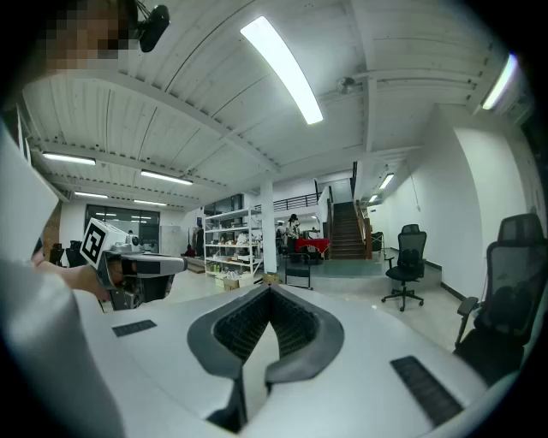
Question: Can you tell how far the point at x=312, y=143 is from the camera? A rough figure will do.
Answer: 217 centimeters

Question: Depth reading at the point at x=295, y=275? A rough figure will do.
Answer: 236 centimeters

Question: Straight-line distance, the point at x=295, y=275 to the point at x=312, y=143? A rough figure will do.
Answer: 255 centimeters

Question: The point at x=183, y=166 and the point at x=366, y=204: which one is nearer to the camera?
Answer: the point at x=183, y=166

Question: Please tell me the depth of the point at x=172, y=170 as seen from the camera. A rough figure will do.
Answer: 266 centimeters

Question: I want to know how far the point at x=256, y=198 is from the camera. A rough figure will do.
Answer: 658 centimeters

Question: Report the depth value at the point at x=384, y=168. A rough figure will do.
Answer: 283 centimeters

